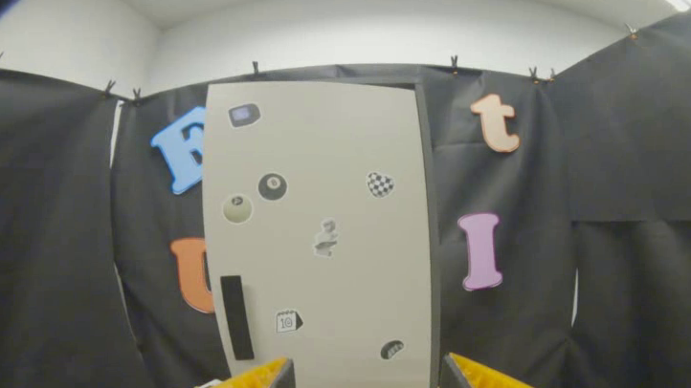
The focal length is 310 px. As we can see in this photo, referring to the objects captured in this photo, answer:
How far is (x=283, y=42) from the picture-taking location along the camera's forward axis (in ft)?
4.02

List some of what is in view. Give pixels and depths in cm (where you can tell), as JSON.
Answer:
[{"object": "tall pale shoe cabinet", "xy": [321, 266], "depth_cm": 40.9}, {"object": "dark vertical handle", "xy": [234, 317]}]

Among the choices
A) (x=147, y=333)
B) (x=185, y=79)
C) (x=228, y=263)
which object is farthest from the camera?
(x=185, y=79)

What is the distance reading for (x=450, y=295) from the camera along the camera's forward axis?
3.121 ft

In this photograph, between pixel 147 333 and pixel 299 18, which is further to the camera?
pixel 299 18

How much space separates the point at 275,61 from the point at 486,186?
1008 mm

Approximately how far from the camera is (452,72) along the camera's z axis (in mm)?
1123

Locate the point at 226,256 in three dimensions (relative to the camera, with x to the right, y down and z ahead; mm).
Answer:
(-156, 88, 379)

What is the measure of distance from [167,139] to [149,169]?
14.8 centimetres

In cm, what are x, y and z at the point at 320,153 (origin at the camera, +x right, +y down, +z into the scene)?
(-3.5, -6.6, 43.4)

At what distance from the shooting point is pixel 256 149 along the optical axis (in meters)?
0.41

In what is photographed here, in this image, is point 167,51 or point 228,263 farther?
point 167,51

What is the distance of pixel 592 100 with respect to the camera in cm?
88.2

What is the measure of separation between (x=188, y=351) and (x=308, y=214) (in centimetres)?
89.1

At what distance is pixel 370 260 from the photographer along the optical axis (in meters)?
0.43

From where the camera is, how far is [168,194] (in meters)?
1.00

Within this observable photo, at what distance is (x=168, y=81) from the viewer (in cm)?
121.9

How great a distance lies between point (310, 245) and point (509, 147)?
0.95 meters
